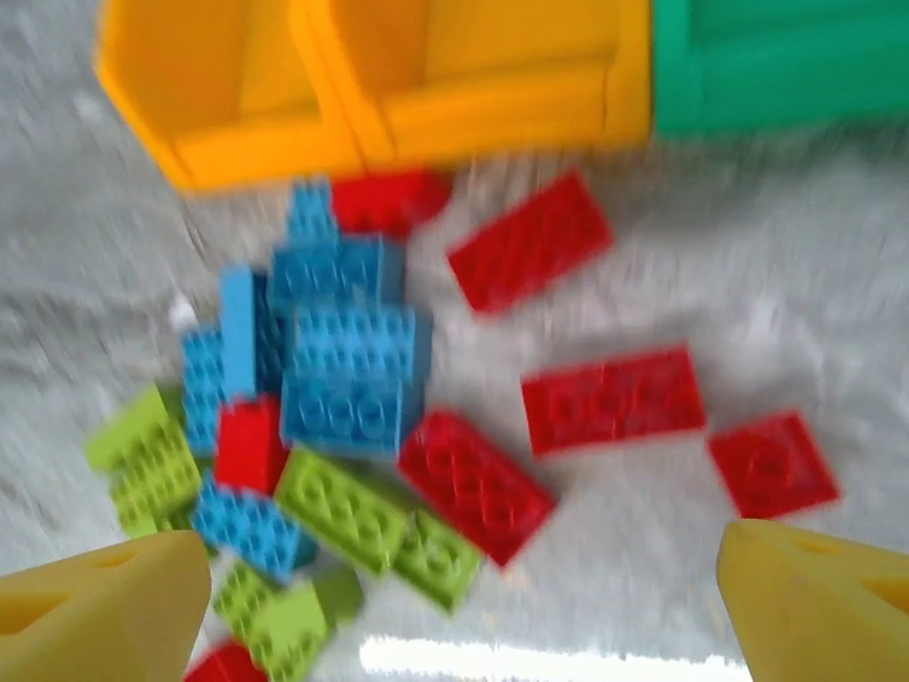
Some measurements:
**Tell me the width of the blue brick located at (351, 269) in the real world.**
Around 29 millimeters across.

**how long is the blue brick located at (351, 269)**
Roughly 66 millimeters.

**Need depth of the blue brick located at (351, 269) from the camera.**
257 millimeters from the camera.

